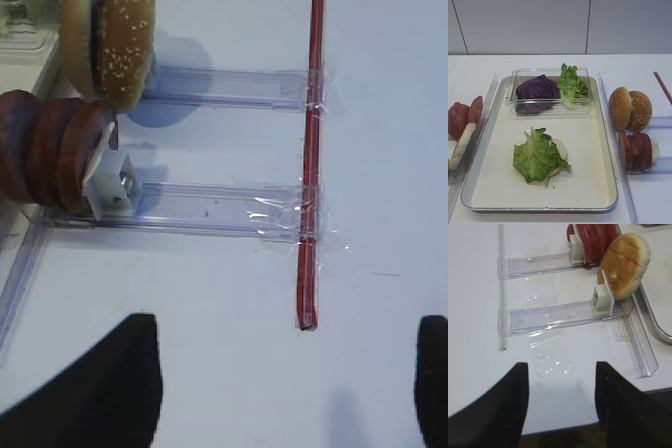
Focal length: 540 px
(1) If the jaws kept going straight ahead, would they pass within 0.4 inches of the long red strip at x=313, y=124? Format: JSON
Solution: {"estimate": false}
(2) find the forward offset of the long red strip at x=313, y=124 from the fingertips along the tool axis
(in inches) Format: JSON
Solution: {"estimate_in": 11.3}
